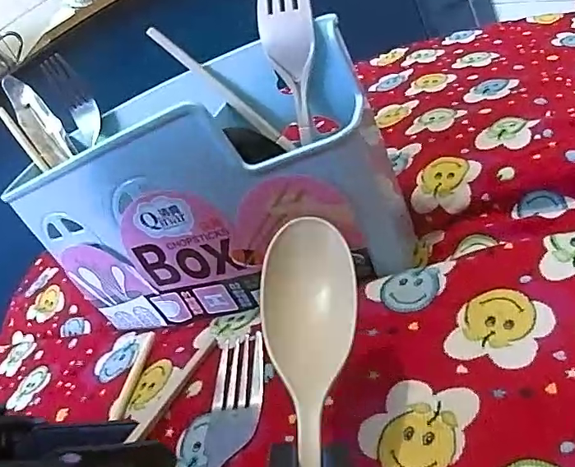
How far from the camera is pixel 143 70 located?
826 millimetres

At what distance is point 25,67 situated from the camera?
0.70 meters

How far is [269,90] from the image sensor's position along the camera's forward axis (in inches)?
9.60

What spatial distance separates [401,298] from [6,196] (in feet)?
0.69

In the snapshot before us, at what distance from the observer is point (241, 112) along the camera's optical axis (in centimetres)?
24.5

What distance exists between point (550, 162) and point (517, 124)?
43 millimetres

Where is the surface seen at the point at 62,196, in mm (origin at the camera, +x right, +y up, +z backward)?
(-110, 22, -231)

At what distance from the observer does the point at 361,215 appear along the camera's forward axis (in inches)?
8.31

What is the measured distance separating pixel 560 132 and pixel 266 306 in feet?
0.65

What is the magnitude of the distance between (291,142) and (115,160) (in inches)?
3.51

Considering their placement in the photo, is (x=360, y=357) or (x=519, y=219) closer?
(x=360, y=357)

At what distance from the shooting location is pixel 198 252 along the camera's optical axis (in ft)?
0.77

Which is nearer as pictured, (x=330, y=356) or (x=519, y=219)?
(x=330, y=356)

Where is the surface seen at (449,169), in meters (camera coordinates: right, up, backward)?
(0.086, 0.036, -0.261)

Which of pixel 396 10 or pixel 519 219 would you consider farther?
pixel 396 10

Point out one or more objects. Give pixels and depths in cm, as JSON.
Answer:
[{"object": "cream plastic spoon", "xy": [307, 310], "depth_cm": 14.6}]

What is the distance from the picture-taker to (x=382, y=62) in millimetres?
463

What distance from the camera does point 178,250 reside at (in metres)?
0.23
